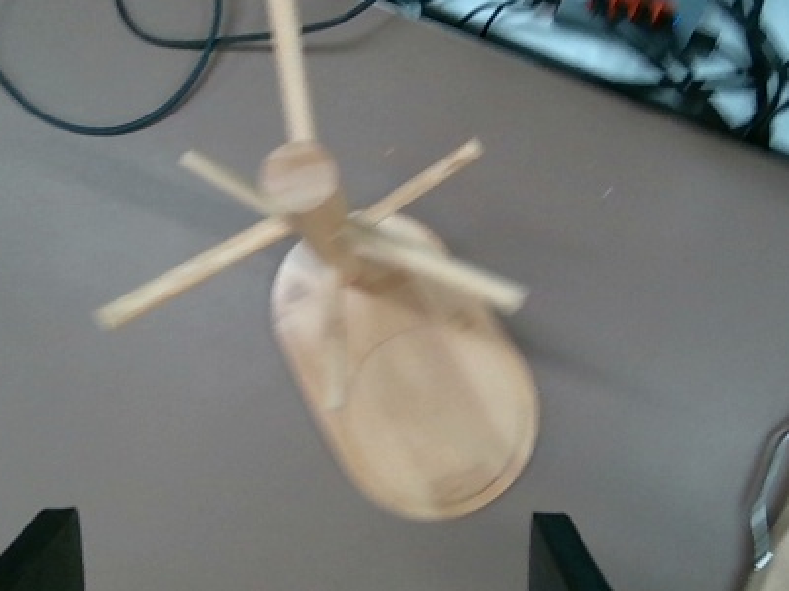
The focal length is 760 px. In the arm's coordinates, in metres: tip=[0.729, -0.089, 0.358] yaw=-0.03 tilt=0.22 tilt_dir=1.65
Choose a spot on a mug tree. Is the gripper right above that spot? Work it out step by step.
Mug tree: pixel (386, 339)
Where the gripper would land: (353, 431)
Gap right in the picture ≈ 0.024 m
Gap up in the picture ≈ 0.061 m
Picture right, in the arm's axes = (cos(yaw), sin(yaw)) = (cos(-0.03), sin(-0.03)) = (1.000, -0.030)
Picture up, in the arm's axes = (-sin(yaw), cos(yaw)) = (0.030, 1.000)
Move = gap right · picture right + gap up · picture up = 0.024 · (1.000, -0.030) + 0.061 · (0.030, 1.000) = (0.026, 0.060) m
Goal = tip + move = (0.729, -0.089) + (0.026, 0.060) = (0.755, -0.029) m
Distance to move = √(0.026² + 0.060²) = 0.065 m
Lined up (within 0.02 m)? 0.065 ≥ 0.02, so no
